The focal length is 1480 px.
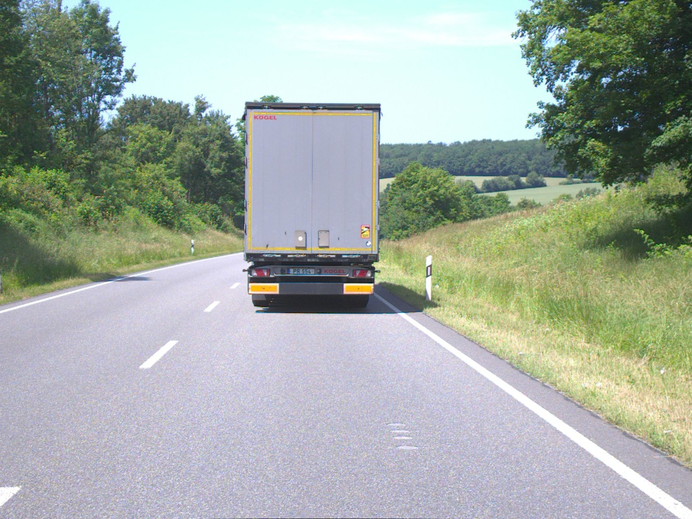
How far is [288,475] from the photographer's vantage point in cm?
928

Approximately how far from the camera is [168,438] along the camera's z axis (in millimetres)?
10967

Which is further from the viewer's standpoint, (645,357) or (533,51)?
(533,51)

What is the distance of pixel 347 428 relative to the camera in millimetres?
11766

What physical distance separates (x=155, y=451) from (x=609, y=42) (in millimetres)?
24499

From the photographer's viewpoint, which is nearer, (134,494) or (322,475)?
(134,494)

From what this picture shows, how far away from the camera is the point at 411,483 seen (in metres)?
9.16

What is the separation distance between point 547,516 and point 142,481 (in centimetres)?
256

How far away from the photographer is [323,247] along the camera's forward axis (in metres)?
27.1

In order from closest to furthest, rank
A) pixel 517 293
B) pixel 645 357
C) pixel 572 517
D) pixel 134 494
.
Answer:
pixel 572 517 < pixel 134 494 < pixel 645 357 < pixel 517 293

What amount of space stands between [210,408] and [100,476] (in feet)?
11.8

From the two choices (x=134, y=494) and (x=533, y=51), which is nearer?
(x=134, y=494)

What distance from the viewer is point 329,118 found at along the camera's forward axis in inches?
1063

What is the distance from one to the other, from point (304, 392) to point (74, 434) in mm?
3524

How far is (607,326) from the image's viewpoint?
72.5 feet

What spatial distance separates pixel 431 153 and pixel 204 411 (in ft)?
48.8

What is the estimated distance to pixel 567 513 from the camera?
323 inches

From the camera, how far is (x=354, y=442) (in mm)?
10888

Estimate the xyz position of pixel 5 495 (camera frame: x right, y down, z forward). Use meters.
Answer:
(-1.95, 1.34, 8.47)

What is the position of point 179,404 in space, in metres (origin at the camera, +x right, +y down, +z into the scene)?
(-1.48, 1.28, 13.16)

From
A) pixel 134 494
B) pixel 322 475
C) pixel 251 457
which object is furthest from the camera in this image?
pixel 251 457

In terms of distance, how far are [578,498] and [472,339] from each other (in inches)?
504

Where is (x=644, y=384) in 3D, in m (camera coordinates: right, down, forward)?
(3.03, 1.26, 15.14)
